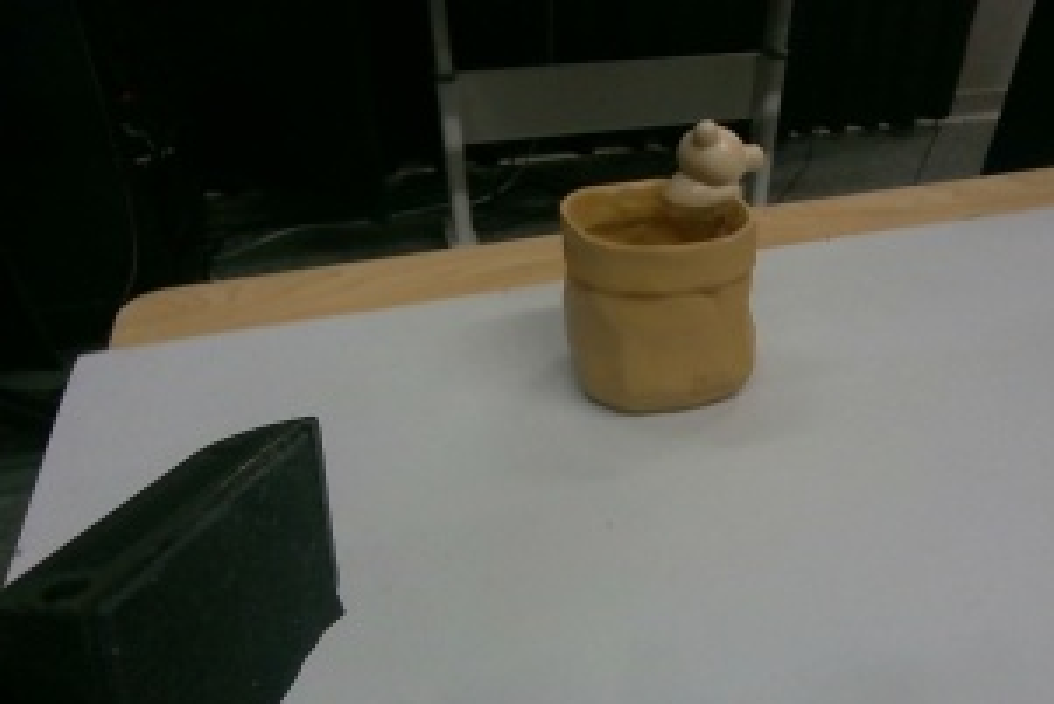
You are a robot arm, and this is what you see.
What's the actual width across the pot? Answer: 7.4cm
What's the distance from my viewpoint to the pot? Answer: 29.1cm
